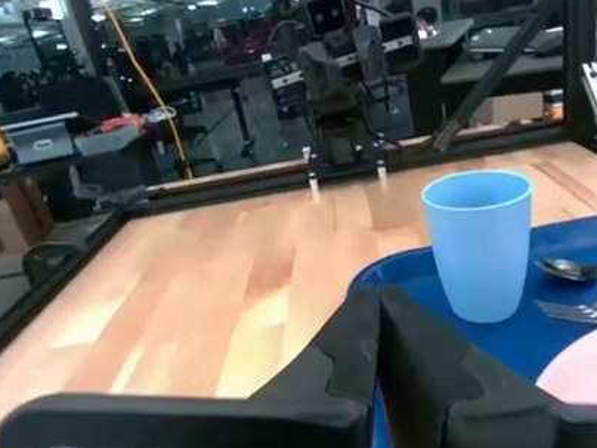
Would a 4 cm slot accommodate the cup seen at [467, 260] widthwise?
Answer: nope
how long the cup seen at [467, 260] in real life
Answer: 11.5 cm
How far from the camera would you say the cup seen at [467, 260] is?
Answer: 34.1 cm
